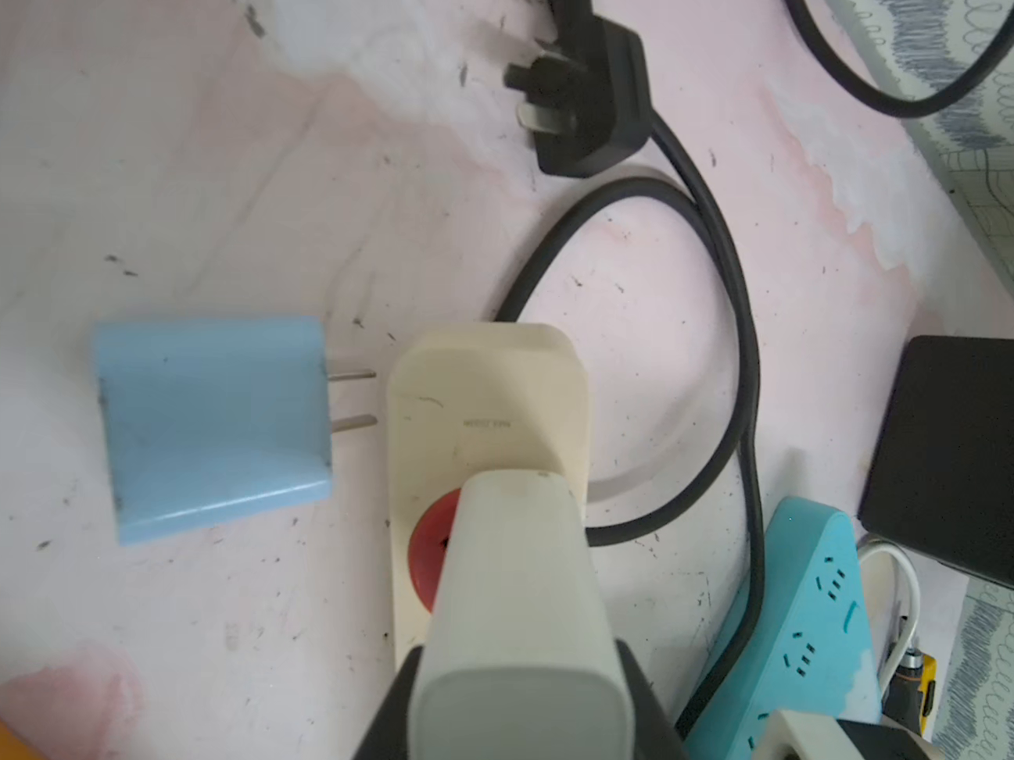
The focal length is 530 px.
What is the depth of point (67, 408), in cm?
11.2
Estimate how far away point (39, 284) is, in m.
0.107
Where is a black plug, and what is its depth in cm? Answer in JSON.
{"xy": [585, 108], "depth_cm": 14.8}
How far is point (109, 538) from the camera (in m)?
0.119
